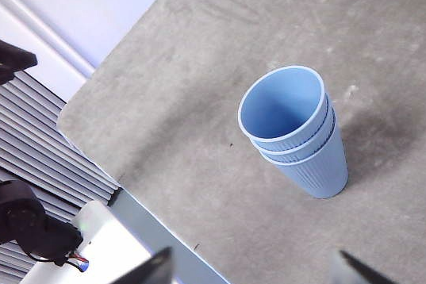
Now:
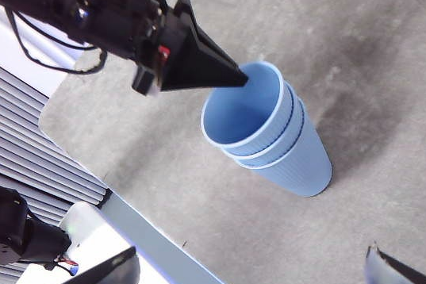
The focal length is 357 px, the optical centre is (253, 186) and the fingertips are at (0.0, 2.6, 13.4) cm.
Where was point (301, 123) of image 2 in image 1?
[331, 128]
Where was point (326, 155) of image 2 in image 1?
[345, 162]
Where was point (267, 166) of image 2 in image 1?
[294, 163]
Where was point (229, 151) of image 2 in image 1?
[261, 145]
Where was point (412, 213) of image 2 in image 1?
[424, 227]
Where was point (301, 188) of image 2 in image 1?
[317, 192]
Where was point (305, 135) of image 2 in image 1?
[332, 140]
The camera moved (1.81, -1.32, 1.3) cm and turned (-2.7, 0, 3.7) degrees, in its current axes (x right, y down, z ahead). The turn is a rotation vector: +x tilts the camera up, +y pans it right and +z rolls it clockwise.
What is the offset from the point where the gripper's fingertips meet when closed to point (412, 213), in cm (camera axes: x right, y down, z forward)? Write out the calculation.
In image 1: (424, 227)
Lens distortion: small
Corrected for the turn = (424, 227) rotated by (2.7, 0, -3.7) degrees = (425, 199)
Disparity in y = 199 - 213 = -14 px
Pixels from centre = 199 - 186 = 13 px
Depth = (focal length × move down - pixels from centre × move ahead) / disparity = (357 × (-1.32) - 13 × 1.3) / (-14) = (-471.24 - 16.9) / (-14) = -488.14 / (-14) = 34.9 cm
Right of the camera = (x - centre x) × depth / focal length = (412 - 253) × 34.9 / 357 = 15.5 cm
Down from the camera = (y - centre y) × depth / focal length = (213 - 186) × 34.9 / 357 = 2.6 cm
Offset = (right, down, depth) - fingertips = (15.5, 2.6, 34.9) - (0.0, 2.6, 13.4) = (15.5, 0.0, 21.5) cm
Would the fingertips close on that exact spot? no
